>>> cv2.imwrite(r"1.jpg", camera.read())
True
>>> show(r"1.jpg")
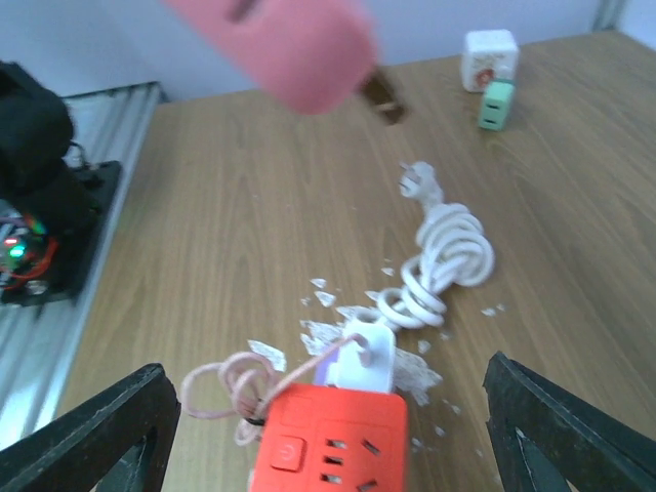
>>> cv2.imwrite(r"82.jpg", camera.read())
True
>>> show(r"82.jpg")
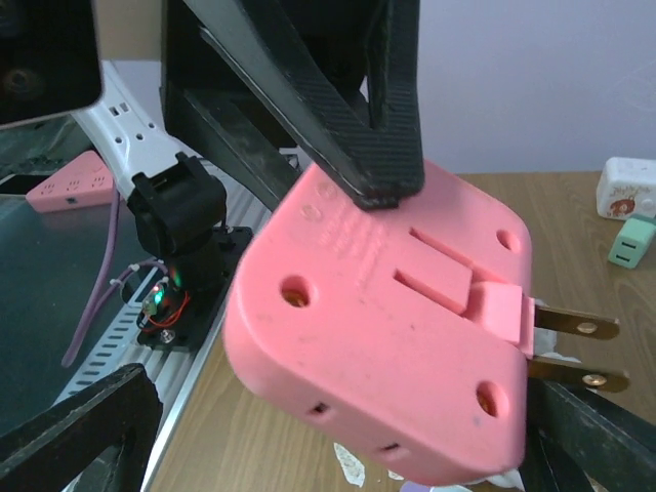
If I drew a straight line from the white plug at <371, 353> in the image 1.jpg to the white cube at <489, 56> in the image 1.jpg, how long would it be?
427 mm
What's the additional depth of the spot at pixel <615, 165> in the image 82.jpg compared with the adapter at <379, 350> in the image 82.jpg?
409 mm
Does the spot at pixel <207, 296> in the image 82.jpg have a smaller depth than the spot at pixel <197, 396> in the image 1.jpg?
no
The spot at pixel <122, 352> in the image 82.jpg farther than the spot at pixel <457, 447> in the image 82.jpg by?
353 mm
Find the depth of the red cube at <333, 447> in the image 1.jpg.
163 mm
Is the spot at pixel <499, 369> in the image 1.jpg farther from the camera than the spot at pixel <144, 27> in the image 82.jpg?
no
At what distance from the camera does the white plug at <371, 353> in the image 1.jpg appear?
207 mm
